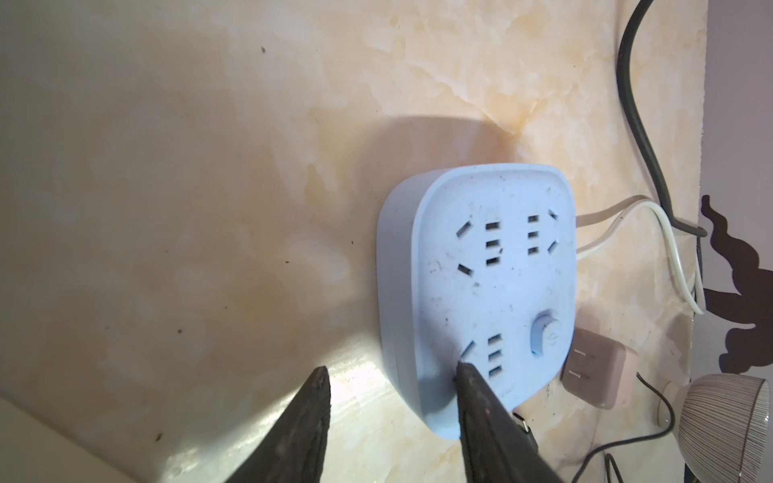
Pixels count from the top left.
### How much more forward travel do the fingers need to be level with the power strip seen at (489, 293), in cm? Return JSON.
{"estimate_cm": 2.2}

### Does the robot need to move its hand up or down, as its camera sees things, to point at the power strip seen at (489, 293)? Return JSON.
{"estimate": "up"}

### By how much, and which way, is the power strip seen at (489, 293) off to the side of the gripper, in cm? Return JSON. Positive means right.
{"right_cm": 3.9}

